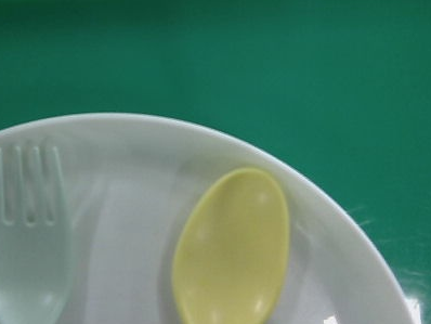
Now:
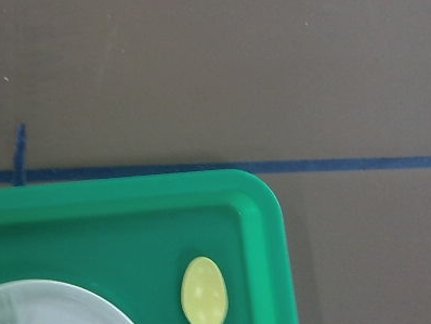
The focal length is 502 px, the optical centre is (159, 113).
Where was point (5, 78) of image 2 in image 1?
out of view
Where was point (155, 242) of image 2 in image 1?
[387, 53]
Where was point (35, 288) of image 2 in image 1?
[119, 142]
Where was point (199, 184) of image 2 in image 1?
out of view
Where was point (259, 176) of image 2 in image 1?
out of view
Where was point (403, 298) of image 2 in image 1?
out of view
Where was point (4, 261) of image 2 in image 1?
[43, 85]
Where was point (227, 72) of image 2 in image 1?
out of view
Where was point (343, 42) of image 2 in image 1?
out of view
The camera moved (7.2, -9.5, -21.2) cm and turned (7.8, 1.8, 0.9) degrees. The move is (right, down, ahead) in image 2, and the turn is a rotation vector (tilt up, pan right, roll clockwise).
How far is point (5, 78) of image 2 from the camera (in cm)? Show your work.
In image 1: out of view, so can't triangulate
Depth ≈ 39.7 cm
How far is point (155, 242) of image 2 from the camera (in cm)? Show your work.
In image 1: (387, 53)
Lens distortion: small
Corrected for the turn = (387, 53) rotated by (-7.8, -1.8, -0.9) degrees = (366, 119)
Shift in x = 366 − 155 = 211 px
Pixels from centre = 366 − 159 = 207 px
Depth = (focal length × move right − pixels from centre × move ahead) / shift = (502 × 7.2 − 207 × (-21.2)) / 211 = (3614.4 − (-4388.4)) / 211 = 8002.8 / 211 = 37.9 cm
